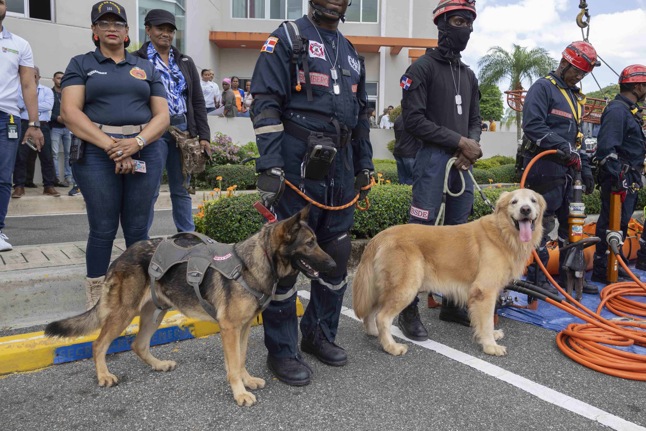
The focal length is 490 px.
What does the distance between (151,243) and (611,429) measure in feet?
9.58

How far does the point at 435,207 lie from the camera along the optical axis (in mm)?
4210

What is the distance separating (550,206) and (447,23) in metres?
2.21

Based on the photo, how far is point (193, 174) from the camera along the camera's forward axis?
6.24 meters

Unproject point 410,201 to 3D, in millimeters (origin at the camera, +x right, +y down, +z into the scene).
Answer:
(1139, -179, 6249)

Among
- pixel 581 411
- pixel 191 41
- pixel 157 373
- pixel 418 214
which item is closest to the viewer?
pixel 581 411

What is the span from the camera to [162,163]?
407 centimetres

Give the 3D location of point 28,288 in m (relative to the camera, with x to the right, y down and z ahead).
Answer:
(-2.40, 0.59, 4.19)

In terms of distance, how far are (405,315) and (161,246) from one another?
203cm

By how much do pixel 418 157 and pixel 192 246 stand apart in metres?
2.12

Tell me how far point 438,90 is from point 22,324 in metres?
3.91

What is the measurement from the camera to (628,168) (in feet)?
17.6

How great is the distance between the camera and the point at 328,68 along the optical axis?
3146mm

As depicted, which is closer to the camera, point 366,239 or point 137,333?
point 137,333

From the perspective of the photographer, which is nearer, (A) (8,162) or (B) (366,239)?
(A) (8,162)

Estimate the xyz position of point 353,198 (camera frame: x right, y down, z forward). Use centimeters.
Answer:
(22, -12, 340)

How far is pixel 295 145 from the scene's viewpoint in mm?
3113

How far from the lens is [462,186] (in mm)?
4314

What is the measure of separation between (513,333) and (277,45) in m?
3.01

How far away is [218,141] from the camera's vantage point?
37.8 ft

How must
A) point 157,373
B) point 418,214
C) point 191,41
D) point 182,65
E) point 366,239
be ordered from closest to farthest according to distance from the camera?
1. point 157,373
2. point 418,214
3. point 182,65
4. point 366,239
5. point 191,41

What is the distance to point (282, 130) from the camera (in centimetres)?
299

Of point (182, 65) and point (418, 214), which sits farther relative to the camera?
point (182, 65)
